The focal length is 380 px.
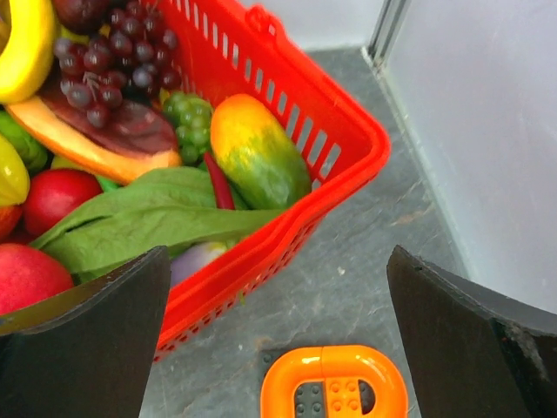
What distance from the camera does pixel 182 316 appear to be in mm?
190

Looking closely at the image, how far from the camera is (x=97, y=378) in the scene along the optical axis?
0.297 feet

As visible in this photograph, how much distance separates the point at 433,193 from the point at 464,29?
207 millimetres

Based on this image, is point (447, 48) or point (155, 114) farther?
point (447, 48)

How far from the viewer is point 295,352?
0.377 meters

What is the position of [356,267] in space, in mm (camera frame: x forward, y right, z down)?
(452, 94, 71)

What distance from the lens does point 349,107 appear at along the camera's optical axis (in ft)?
0.830

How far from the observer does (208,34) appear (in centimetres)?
34.2

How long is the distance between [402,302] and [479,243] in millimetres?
395

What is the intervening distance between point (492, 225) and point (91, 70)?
0.466 metres

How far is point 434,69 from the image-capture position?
518mm

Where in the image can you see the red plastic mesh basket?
(290, 231)

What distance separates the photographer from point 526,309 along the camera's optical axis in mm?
84

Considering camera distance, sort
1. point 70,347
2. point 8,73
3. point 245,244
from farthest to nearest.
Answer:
point 8,73
point 245,244
point 70,347

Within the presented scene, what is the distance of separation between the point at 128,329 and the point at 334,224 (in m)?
0.388

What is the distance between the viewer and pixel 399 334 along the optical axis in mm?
419

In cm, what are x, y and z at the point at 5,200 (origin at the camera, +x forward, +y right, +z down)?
(31.6, -22.9, -0.7)
